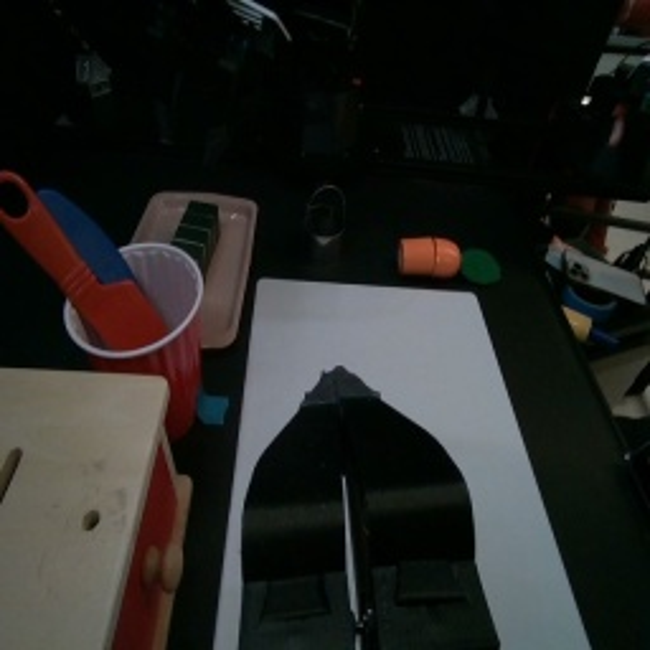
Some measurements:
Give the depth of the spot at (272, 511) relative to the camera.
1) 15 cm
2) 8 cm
2) 8 cm
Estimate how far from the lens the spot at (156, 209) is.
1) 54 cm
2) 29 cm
1) 54 cm
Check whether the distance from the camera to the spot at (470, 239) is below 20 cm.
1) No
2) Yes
1) No
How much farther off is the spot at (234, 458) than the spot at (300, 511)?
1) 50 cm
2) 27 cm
2) 27 cm
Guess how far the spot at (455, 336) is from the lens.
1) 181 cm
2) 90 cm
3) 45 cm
3) 45 cm
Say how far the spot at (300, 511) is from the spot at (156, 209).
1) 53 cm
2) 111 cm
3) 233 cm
1) 53 cm
